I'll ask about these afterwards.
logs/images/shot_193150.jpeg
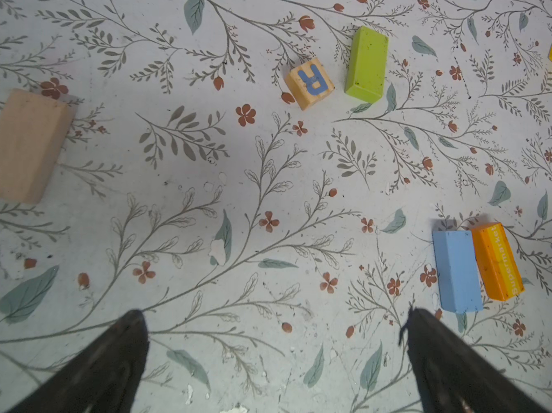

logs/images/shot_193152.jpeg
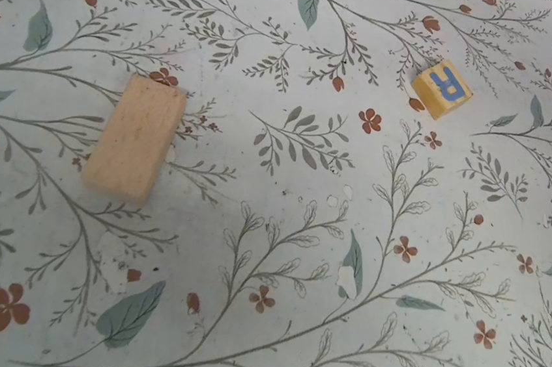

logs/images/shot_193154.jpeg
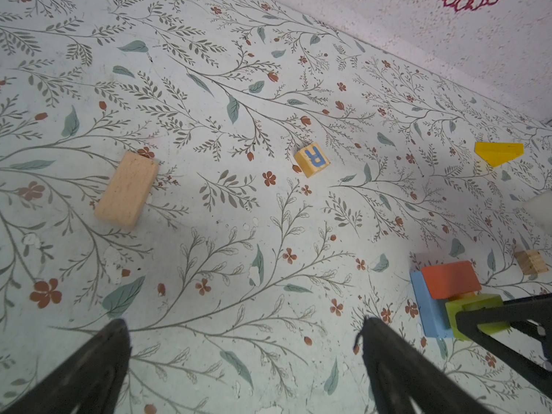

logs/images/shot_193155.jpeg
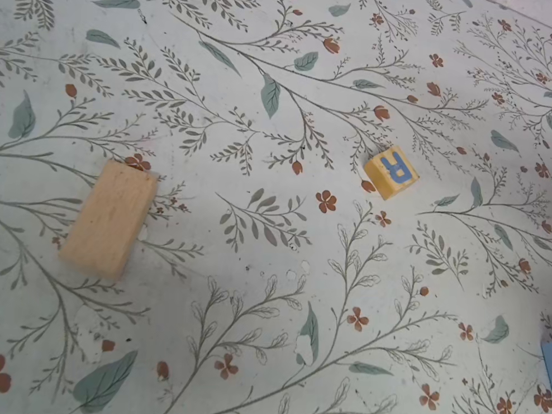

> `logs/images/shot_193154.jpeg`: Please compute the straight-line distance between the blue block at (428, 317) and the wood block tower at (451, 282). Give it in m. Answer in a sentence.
The real-world distance between the blue block at (428, 317) and the wood block tower at (451, 282) is approximately 0.04m.
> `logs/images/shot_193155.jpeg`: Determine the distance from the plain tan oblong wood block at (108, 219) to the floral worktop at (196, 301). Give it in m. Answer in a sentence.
A straight line from the plain tan oblong wood block at (108, 219) to the floral worktop at (196, 301) would be 0.06m long.
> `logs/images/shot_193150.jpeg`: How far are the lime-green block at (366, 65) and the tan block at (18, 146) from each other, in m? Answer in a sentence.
The 3D distance between the lime-green block at (366, 65) and the tan block at (18, 146) comes to 0.25m.
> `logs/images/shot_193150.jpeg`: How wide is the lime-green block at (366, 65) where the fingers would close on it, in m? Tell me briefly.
Measured across, the lime-green block at (366, 65) comes to 0.03m.
